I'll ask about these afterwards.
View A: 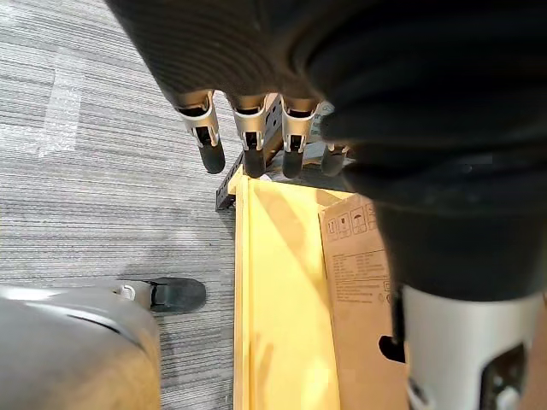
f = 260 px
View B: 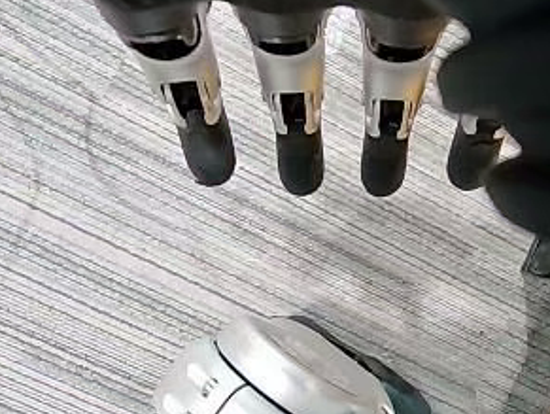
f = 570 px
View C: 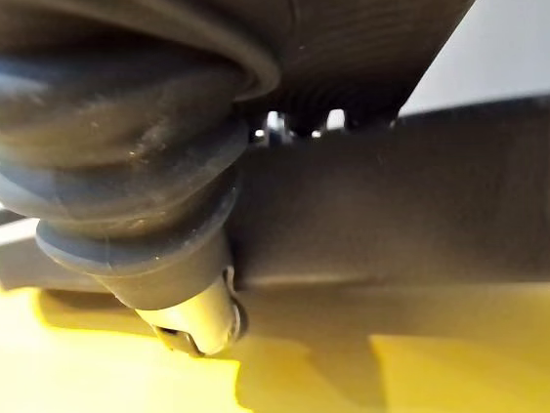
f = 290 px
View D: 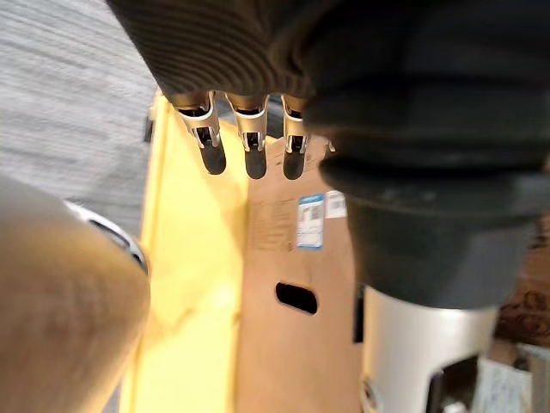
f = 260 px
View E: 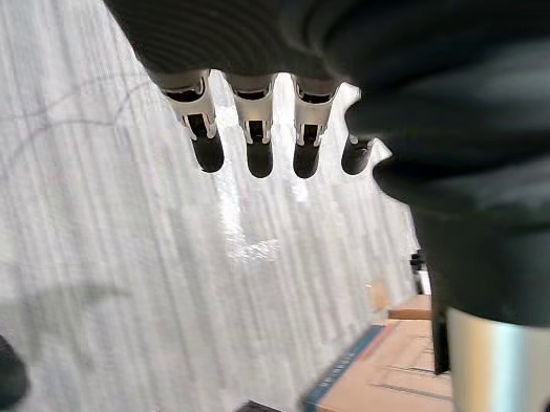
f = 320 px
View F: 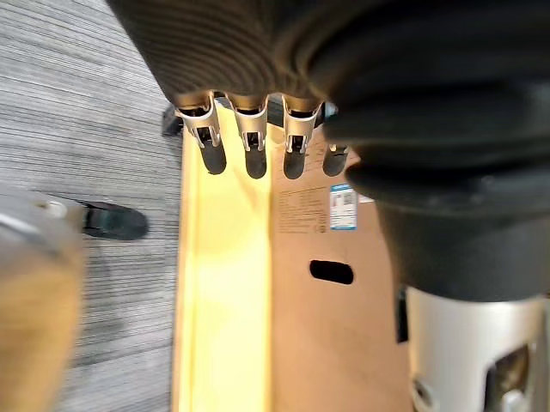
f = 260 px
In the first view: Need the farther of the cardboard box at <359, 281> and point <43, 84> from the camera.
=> The farther one is point <43, 84>.
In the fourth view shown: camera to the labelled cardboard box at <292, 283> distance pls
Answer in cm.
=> About 28.8 cm from the camera.
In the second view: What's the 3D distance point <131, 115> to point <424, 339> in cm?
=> It's about 35.5 cm.
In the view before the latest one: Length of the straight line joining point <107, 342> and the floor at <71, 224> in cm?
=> Looks like 20.6 cm.
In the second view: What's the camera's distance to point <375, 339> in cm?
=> Close to 53.1 cm.
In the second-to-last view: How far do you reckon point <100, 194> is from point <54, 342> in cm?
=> Looks like 24.7 cm.
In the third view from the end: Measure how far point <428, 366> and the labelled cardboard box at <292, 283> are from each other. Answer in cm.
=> I get 21.9 cm.
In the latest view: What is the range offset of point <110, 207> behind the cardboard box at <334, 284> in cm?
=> My estimate is 11.2 cm.
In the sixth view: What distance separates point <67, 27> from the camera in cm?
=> Somewhere near 45.3 cm.
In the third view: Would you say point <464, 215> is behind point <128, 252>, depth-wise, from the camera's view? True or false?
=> true
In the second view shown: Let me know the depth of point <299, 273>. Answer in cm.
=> 54.6 cm.
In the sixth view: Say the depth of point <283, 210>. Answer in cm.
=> It's roughly 44.8 cm from the lens.
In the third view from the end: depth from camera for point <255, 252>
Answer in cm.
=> 36.4 cm from the camera.
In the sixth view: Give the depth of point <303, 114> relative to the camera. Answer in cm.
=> The depth is 12.6 cm.
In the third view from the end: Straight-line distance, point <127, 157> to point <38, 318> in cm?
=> About 46.8 cm.
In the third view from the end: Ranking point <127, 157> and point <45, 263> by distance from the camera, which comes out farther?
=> Looks like point <127, 157>.
